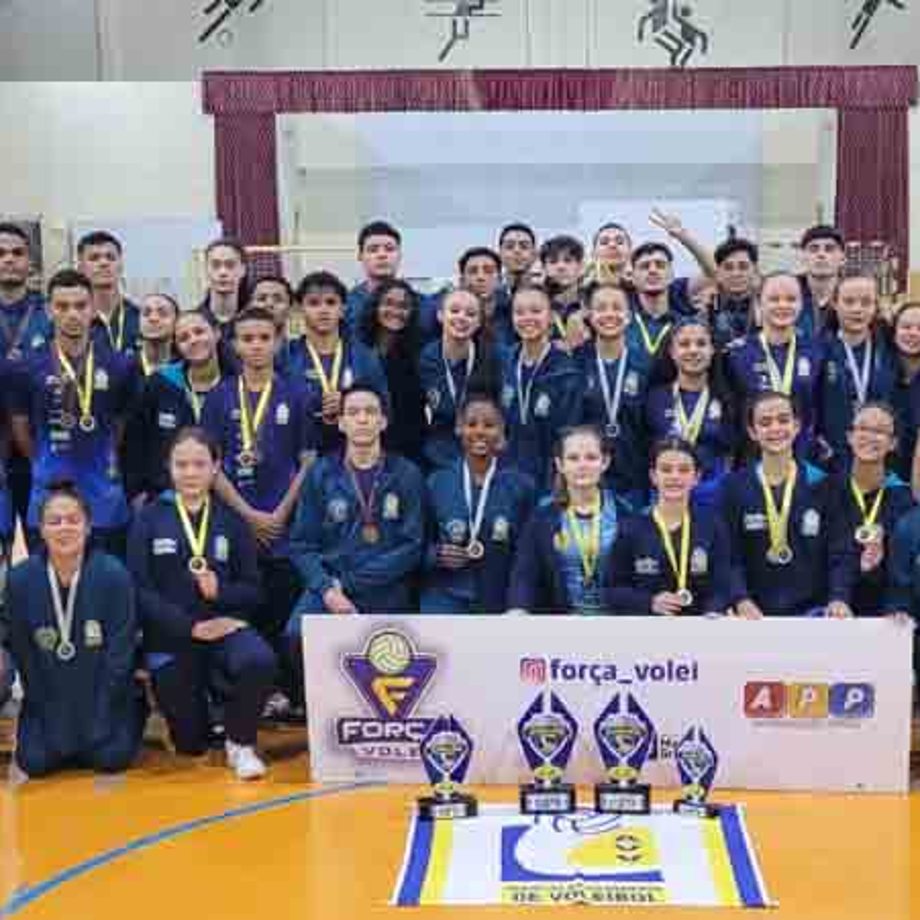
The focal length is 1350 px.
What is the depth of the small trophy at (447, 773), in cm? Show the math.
Opposite edges: (447, 715), (447, 818)
Physical size ≈ 35.5 cm
Size in the image = 818 - 715 = 103 px
Distance from the camera = focal length · physical size / size in the image = 1350 · 35.5 / 103 = 465.3 cm
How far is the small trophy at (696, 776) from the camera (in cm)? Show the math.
Opposite edges: (697, 726), (695, 814)
Physical size ≈ 29.9 cm
Size in the image = √((697 - 695)² + (814 - 726)²) = 88 px
Distance from the camera = focal length · physical size / size in the image = 1350 · 29.9 / 88 = 458.7 cm
